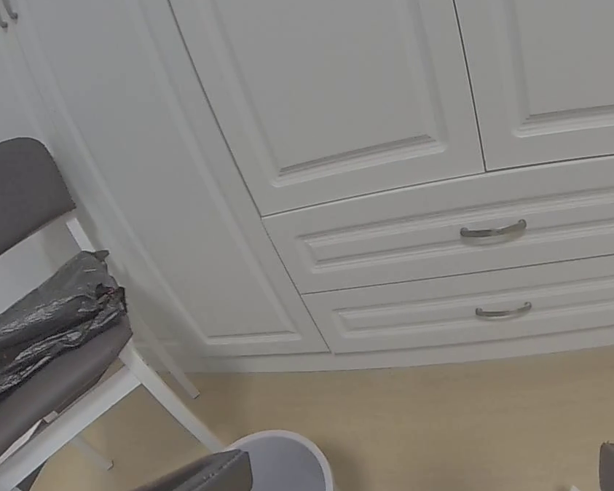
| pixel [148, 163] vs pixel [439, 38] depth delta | 28.3 cm. |
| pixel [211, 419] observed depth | 95.3 cm. |
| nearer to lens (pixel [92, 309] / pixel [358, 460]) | Pixel [92, 309]. |
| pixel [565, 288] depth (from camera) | 56.8 cm. |
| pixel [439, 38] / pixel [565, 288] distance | 48.2 cm. |
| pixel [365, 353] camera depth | 83.8 cm. |
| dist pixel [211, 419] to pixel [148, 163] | 64.7 cm. |
